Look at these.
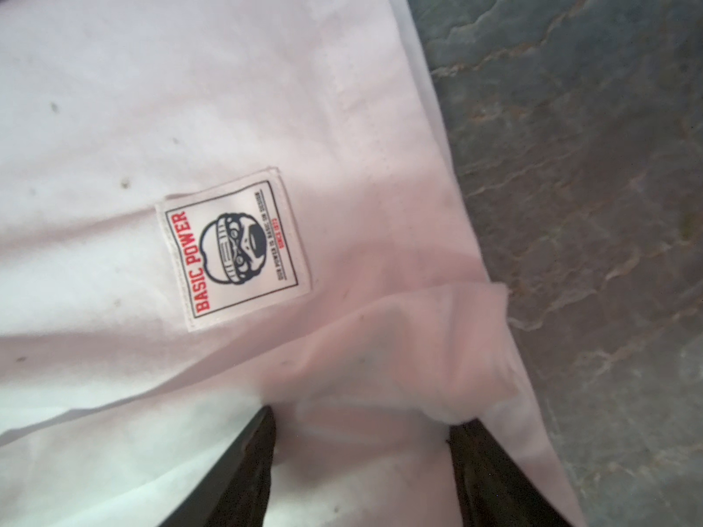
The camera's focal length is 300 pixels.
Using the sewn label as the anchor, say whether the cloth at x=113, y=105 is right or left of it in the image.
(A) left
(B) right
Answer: (A)
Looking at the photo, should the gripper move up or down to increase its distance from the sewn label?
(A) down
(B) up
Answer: (A)
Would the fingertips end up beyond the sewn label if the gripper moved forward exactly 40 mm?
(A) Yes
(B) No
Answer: (A)
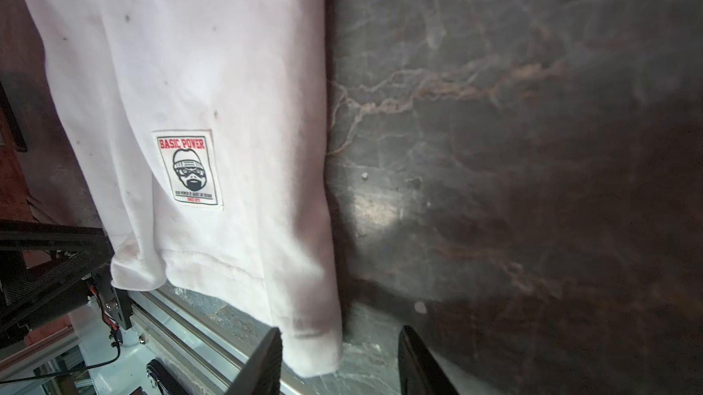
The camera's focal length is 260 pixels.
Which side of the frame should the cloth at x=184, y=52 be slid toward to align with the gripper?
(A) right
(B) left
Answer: (A)
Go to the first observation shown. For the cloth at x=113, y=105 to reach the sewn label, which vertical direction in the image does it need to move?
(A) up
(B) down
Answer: (B)
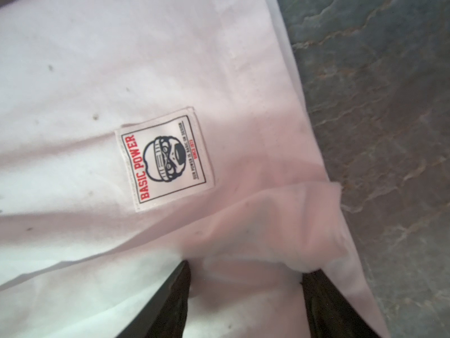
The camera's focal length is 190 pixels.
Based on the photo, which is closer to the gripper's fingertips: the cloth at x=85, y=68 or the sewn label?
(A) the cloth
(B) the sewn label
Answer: (B)
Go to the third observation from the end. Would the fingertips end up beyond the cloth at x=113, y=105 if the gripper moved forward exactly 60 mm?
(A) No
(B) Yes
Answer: (B)
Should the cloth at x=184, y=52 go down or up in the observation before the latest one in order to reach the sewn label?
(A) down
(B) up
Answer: (A)
